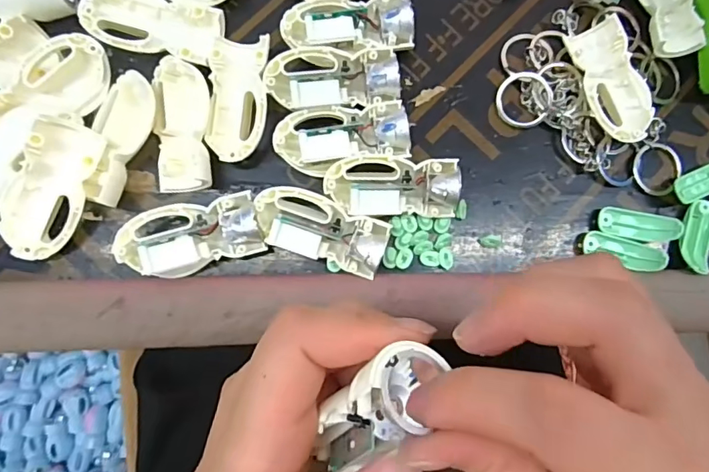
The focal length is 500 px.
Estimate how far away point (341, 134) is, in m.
0.24
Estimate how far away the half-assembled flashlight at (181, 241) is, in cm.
24.1
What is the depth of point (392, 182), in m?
0.24
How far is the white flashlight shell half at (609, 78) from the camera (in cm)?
27.2
